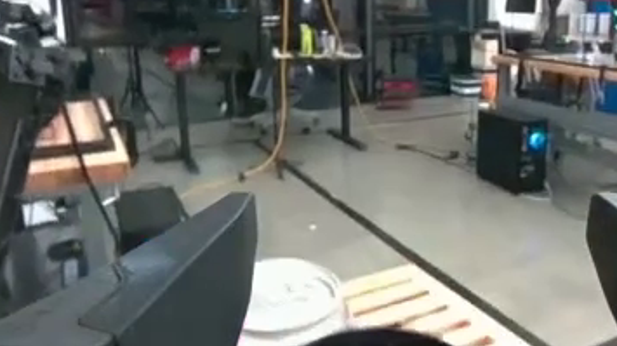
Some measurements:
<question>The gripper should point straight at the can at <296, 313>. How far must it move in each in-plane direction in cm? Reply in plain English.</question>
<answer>4.5 cm to the left and 9.2 cm down should do it.</answer>
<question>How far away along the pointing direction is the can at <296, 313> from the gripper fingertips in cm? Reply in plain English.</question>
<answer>8.7 cm along the approach axis.</answer>
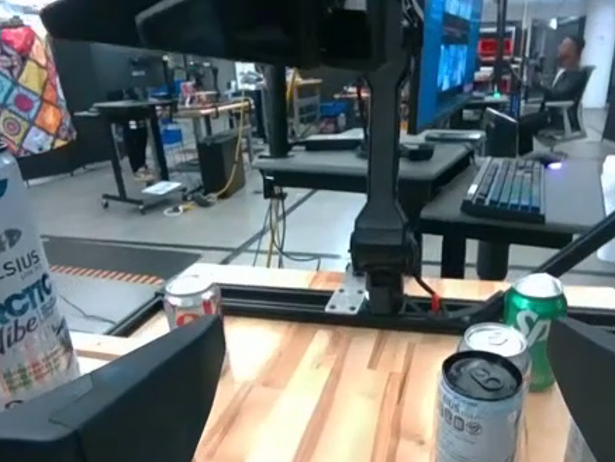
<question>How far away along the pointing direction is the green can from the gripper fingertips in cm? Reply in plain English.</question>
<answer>34.0 cm along the approach axis.</answer>
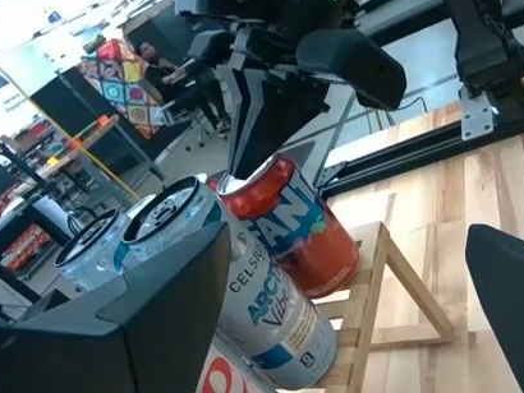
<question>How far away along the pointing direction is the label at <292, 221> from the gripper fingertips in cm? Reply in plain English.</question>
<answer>17.0 cm along the approach axis.</answer>
